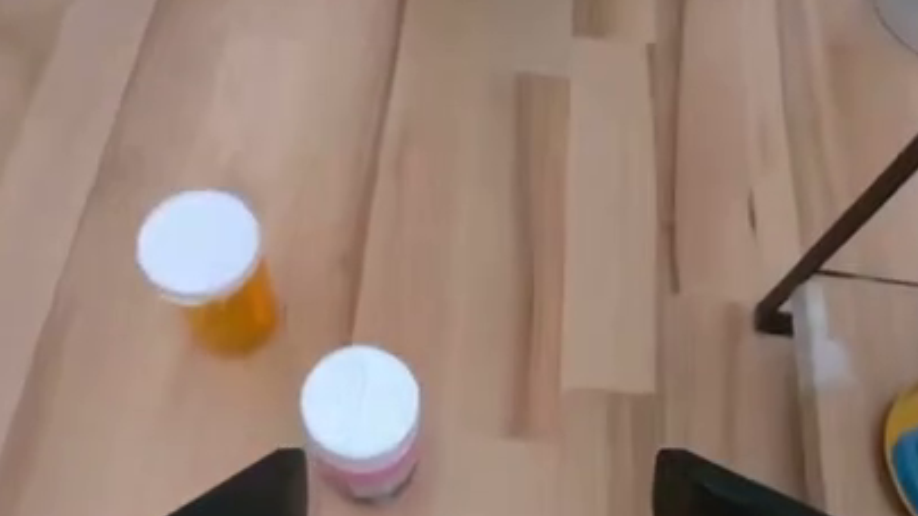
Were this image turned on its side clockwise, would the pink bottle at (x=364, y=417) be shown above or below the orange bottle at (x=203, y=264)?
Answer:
below
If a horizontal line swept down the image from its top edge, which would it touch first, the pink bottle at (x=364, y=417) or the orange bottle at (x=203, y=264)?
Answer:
the orange bottle
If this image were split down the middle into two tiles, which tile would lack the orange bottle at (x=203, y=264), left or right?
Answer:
right
